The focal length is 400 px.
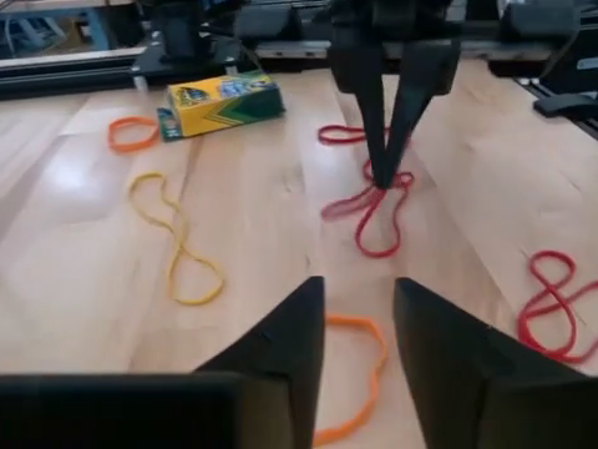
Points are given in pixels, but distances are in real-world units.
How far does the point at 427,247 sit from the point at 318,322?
164mm

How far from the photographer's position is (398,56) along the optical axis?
229mm

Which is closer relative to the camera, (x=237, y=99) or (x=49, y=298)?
(x=49, y=298)

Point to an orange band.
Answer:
(346, 373)

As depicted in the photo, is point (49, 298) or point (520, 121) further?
point (520, 121)

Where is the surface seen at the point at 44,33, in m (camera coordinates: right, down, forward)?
(-1.213, -0.913, 1.997)

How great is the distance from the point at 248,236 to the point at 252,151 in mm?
111

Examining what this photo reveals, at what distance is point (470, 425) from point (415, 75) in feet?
0.634

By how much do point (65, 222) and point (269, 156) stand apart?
0.156 metres

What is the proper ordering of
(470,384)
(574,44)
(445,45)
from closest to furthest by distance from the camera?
(470,384) → (445,45) → (574,44)

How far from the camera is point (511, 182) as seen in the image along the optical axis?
0.276 metres

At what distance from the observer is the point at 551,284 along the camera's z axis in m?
0.200

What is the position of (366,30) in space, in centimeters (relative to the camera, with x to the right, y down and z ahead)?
(3.8, -10.7, 22.1)

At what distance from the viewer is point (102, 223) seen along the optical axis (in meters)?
0.283

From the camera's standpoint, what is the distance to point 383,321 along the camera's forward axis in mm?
196

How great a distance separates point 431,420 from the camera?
0.078 m

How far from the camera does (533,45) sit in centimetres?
20.4

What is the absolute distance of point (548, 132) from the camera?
1.072ft
